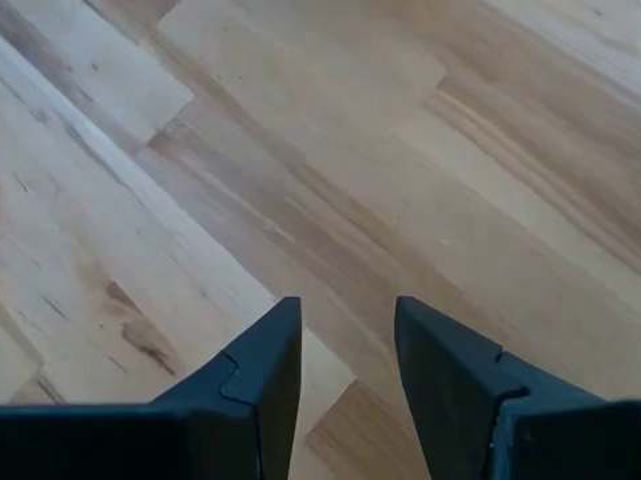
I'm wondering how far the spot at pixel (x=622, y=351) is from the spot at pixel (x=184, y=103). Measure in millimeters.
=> 215 mm
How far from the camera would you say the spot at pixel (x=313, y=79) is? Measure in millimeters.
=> 206 mm
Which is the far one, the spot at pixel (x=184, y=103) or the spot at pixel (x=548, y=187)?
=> the spot at pixel (x=184, y=103)
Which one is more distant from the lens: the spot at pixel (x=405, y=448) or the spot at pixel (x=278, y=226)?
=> the spot at pixel (x=278, y=226)
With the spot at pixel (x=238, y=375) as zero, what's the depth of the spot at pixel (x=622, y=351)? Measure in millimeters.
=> 94 mm
